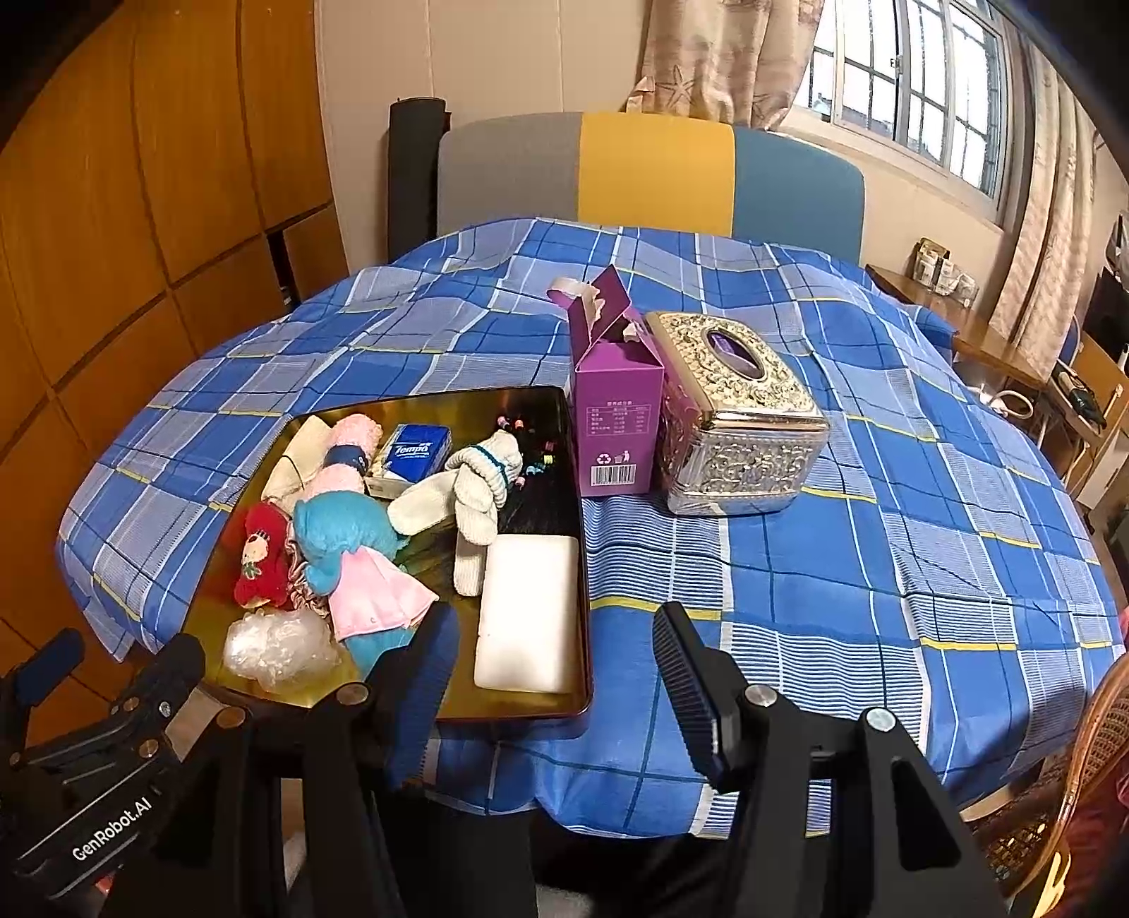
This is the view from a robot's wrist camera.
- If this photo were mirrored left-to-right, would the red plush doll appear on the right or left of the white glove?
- Right
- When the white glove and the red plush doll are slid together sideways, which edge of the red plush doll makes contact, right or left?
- Right
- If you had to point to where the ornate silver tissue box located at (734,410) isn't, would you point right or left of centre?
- Left
